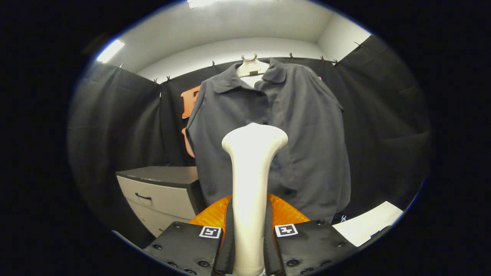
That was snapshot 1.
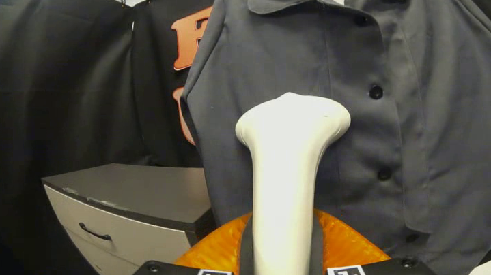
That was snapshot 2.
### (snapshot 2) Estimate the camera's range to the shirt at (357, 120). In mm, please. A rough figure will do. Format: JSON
{"estimate_mm": 199}

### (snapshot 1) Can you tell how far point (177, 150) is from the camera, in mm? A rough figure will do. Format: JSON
{"estimate_mm": 1026}

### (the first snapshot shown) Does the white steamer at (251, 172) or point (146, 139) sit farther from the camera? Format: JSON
{"estimate": "point (146, 139)"}

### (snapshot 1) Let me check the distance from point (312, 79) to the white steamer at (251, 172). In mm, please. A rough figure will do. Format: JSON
{"estimate_mm": 356}

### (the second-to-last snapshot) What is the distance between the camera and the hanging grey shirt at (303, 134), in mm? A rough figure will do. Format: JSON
{"estimate_mm": 284}

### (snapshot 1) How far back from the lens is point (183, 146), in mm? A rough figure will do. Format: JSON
{"estimate_mm": 1020}

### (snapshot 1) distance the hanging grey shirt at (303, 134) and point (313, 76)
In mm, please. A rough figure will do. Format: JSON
{"estimate_mm": 216}

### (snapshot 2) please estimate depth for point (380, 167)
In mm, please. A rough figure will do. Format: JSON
{"estimate_mm": 193}

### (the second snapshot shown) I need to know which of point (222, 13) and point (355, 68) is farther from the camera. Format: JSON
{"estimate": "point (222, 13)"}

